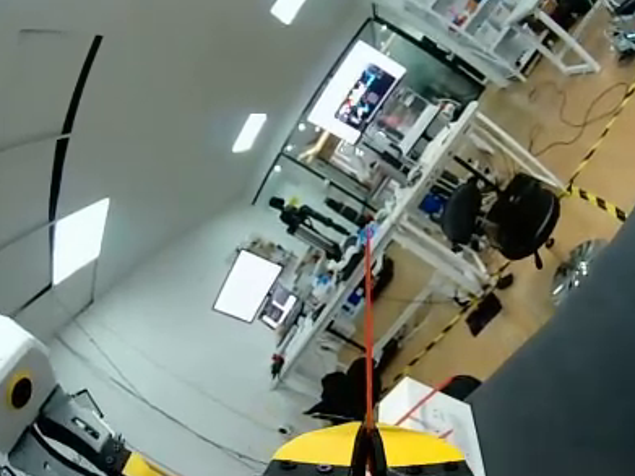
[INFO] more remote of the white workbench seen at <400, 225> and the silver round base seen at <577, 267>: The white workbench
